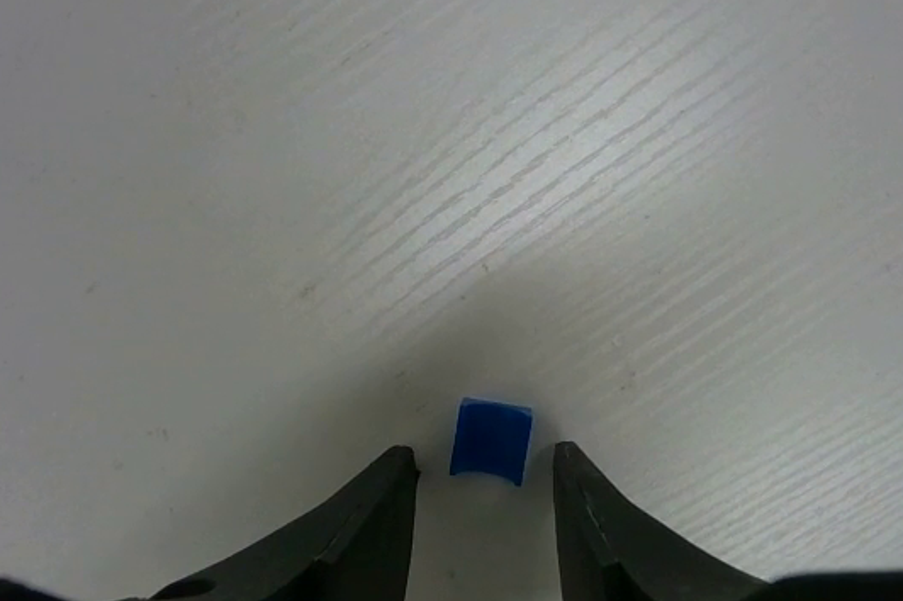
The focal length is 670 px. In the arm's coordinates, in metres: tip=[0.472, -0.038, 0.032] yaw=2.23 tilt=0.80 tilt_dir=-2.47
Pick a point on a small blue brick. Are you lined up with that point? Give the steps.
Small blue brick: at (491, 430)
Going straight down, the gripper lands at: (484, 455)
Offset right in the picture: about 0.002 m
Offset up in the picture: about 0.006 m
Picture right, in the arm's axes = (cos(yaw), sin(yaw)) = (cos(2.23), sin(2.23)) = (-0.612, 0.790)
Picture up, in the arm's axes = (-sin(yaw), cos(yaw)) = (-0.790, -0.612)
Move = offset right * picture right + offset up * picture up = 0.002 * (-0.612, 0.790) + 0.006 * (-0.790, -0.612) = (-0.006, -0.002) m
Goal = tip + move = (0.472, -0.038) + (-0.006, -0.002) = (0.466, -0.040) m
Distance to move = sqrt((-0.006)^2 + (-0.002)^2) = 0.006 m
Lined up (within 0.02 m)? 0.006 < 0.02, so yes
